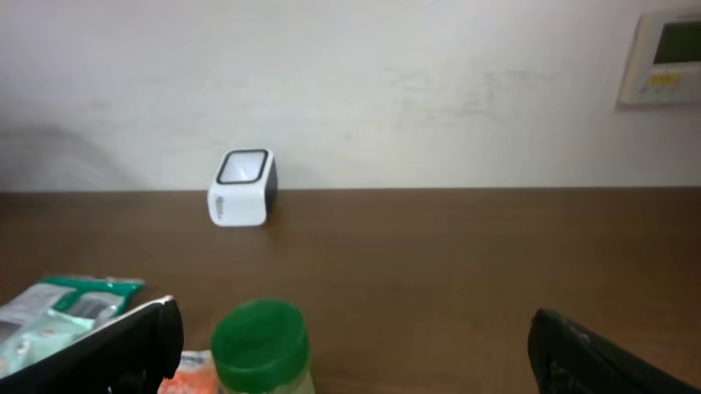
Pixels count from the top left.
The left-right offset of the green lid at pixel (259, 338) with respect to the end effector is 6 centimetres left.
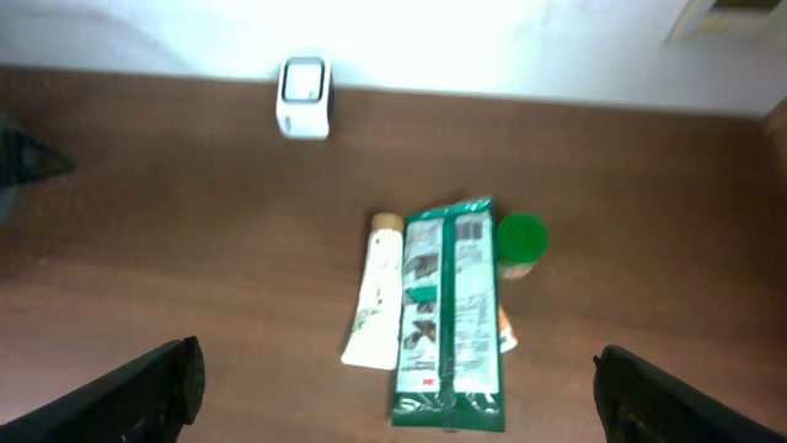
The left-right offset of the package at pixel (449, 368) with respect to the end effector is 7 centimetres right.
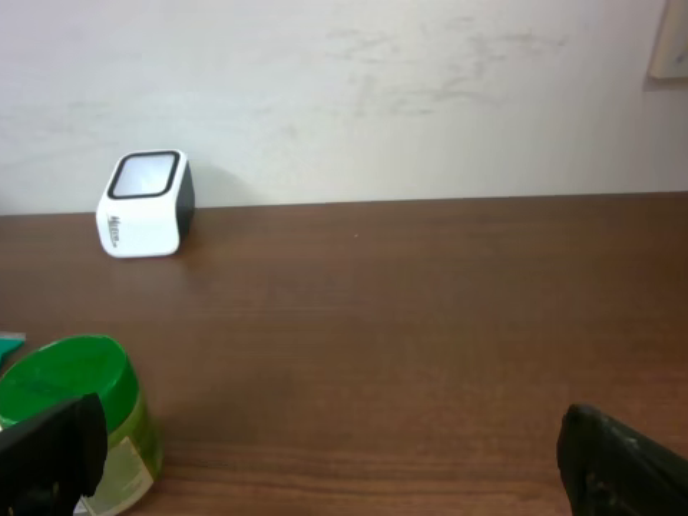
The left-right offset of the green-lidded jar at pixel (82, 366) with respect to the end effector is 13 centimetres left.
